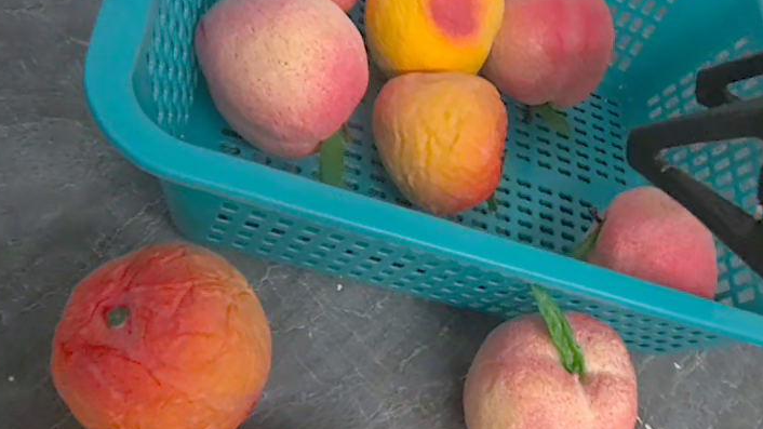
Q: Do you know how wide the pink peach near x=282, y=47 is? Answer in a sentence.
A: I'd say 2.8in.
